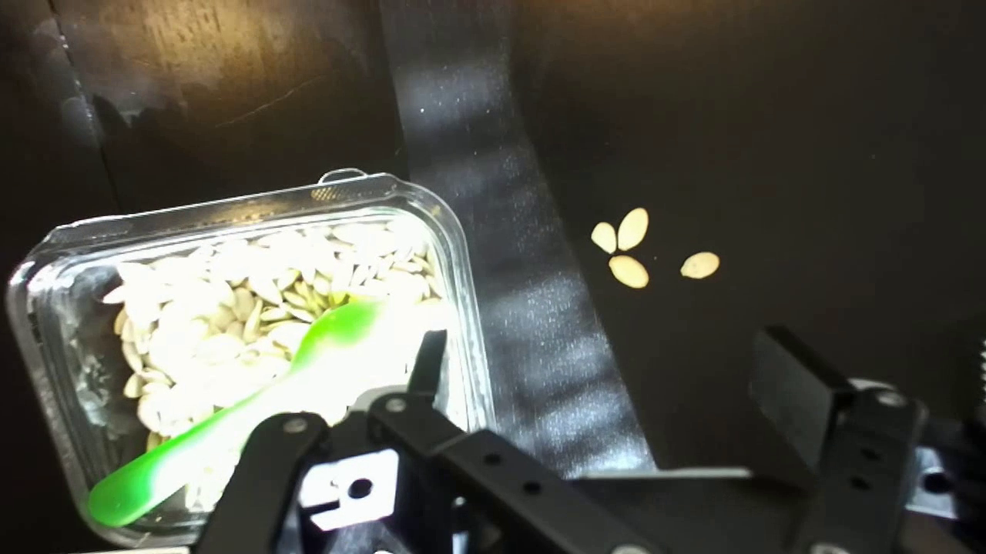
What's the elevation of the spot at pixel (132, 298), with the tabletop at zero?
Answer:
Its height is 4.0 centimeters.
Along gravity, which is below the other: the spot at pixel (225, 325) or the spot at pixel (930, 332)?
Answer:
It's the spot at pixel (930, 332).
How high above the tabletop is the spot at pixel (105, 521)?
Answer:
Its height is 7.8 centimeters.
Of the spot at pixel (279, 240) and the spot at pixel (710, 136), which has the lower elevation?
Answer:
It's the spot at pixel (710, 136).
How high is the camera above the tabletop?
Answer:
The camera is at 28.7 centimeters.
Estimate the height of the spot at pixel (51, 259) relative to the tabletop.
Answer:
Its height is 6.3 centimeters.
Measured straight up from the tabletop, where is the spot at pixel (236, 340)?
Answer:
It's 3.9 centimeters up.
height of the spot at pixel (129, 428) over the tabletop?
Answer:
It's 4.5 centimeters up.
